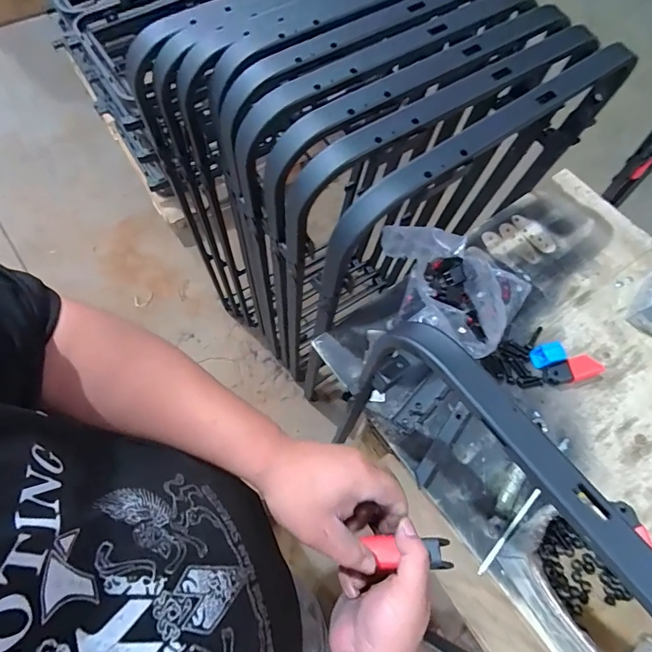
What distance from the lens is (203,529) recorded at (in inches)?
12.00

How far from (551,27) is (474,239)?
1.066 ft

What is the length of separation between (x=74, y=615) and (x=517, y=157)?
88.6 centimetres

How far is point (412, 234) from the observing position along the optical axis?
648 mm

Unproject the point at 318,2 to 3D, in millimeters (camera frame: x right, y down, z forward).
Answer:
(-9, -418, 545)

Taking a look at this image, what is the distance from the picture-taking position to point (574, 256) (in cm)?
76.7

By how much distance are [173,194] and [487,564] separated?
1481mm

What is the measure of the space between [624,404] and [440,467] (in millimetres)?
319

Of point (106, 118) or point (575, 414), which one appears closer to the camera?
point (575, 414)

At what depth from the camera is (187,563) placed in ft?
0.90

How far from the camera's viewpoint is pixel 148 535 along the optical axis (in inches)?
10.63

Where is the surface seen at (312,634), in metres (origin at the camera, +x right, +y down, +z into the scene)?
(-0.024, 0.534, 0.731)

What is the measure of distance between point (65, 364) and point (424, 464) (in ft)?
1.52

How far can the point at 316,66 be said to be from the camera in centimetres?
50.3

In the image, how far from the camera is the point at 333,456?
376 millimetres

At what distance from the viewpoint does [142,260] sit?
5.209ft

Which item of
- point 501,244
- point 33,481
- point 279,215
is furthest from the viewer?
point 501,244

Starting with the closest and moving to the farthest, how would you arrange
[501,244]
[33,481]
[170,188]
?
[33,481], [501,244], [170,188]

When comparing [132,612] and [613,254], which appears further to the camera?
[613,254]

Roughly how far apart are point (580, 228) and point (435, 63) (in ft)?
1.52

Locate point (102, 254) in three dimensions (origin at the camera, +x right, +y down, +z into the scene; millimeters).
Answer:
(-847, -273, 1601)

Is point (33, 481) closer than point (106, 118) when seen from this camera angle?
Yes

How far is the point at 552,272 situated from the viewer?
2.465 ft
